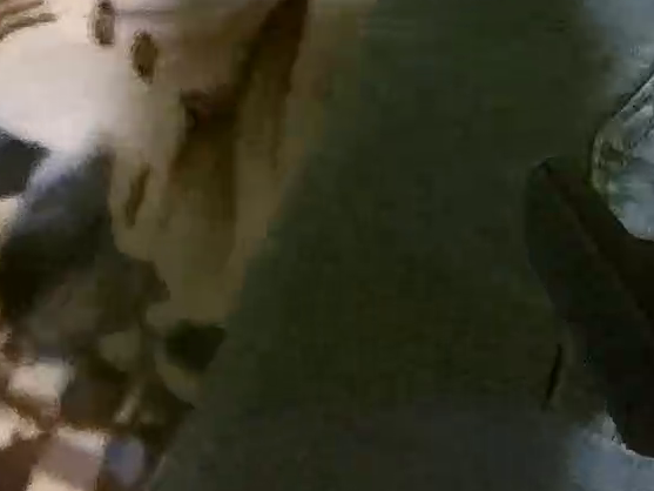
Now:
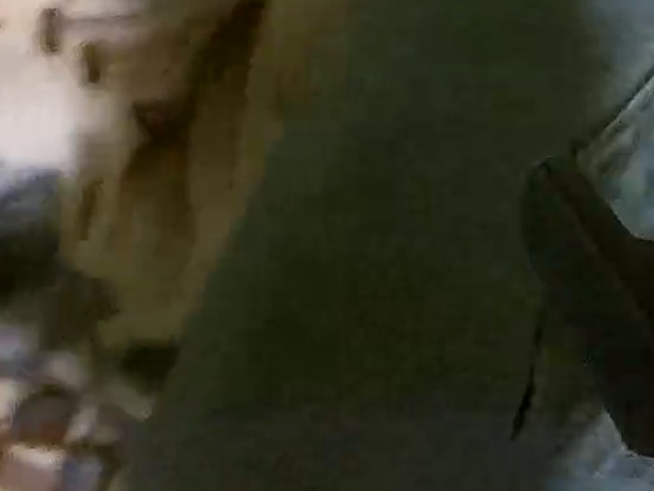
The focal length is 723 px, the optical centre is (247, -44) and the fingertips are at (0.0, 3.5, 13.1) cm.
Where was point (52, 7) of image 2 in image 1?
[104, 0]
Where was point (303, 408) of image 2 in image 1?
[321, 408]
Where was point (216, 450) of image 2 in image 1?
[247, 448]
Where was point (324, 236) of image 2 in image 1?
[347, 236]
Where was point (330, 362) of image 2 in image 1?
[346, 362]
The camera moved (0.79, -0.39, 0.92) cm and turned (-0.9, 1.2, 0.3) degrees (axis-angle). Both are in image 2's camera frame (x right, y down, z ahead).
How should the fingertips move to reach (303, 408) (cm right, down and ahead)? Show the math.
In image 1: (321, 408)
Lens distortion: too large to triangulate
Estimated depth ~ 15.3 cm
Right of the camera ~ 1.4 cm
Down from the camera ~ 11.1 cm
Offset = (right, down, depth) - fingertips = (1.4, 11.1, 15.3) - (0.0, 3.5, 13.1) = (1.4, 7.6, 2.2) cm
Would the fingertips close on that exact spot? no
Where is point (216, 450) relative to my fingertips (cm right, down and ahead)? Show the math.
In image 1: (247, 448)
Lens distortion: too large to triangulate
Estimated depth ~ 14.9 cm
Right of the camera ~ -0.8 cm
Down from the camera ~ 12.2 cm
Offset = (right, down, depth) - fingertips = (-0.8, 12.2, 14.9) - (0.0, 3.5, 13.1) = (-0.8, 8.7, 1.8) cm
Would the fingertips close on that exact spot? no
